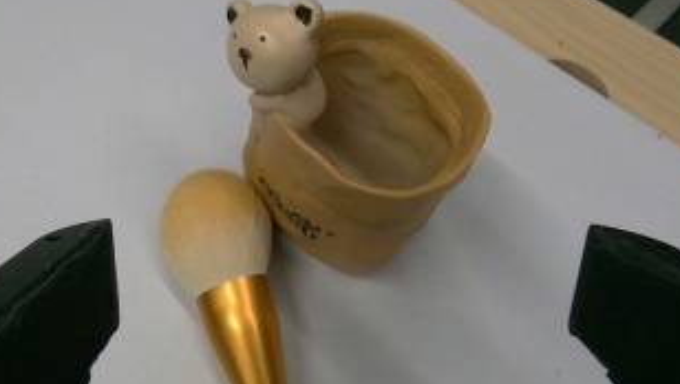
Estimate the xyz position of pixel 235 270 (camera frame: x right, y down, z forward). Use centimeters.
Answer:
(-3.9, 2.9, 17.6)

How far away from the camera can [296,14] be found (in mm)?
134

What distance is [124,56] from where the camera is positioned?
249mm

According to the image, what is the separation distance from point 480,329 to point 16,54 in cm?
27.0

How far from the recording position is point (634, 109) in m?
0.30

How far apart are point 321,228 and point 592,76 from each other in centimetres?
22.2

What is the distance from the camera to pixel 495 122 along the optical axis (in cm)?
25.5

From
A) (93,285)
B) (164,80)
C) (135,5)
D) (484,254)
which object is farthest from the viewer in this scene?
(135,5)

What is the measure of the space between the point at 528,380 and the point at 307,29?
0.518 ft

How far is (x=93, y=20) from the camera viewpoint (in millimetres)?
260

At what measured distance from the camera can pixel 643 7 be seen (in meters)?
1.27

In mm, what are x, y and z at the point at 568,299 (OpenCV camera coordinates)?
(97, 46, 214)

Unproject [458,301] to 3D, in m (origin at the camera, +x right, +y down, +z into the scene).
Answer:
(0.049, 0.046, 0.208)

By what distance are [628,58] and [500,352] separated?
0.722 feet

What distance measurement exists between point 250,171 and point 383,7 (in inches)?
5.69

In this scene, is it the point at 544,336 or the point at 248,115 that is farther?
the point at 248,115

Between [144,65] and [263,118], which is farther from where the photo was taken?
[144,65]

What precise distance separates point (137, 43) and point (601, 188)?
24.9 centimetres

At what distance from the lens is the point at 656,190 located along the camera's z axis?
9.65 inches

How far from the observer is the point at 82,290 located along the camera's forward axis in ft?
0.22

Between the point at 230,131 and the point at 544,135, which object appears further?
the point at 544,135

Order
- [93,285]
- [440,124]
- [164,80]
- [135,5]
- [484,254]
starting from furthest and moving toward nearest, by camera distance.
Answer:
[135,5] > [164,80] > [484,254] > [440,124] > [93,285]

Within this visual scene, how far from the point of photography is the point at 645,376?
0.08 meters
